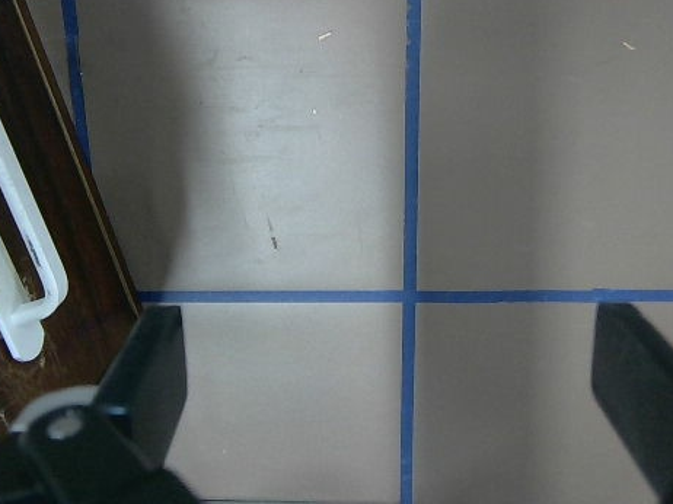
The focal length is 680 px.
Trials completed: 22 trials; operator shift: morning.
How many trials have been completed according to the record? 22 trials.
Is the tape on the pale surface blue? Yes, the strips of tape on the surface are blue.
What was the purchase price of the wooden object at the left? The photograph does not show what the wooden object cost, so its price cannot be determined.
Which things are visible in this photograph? The photograph shows a pale surface marked with blue tape, a dark brown wooden object with a white handle, a few small specks, and the dark gripper fingers.
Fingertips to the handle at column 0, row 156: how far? 24.2 cm
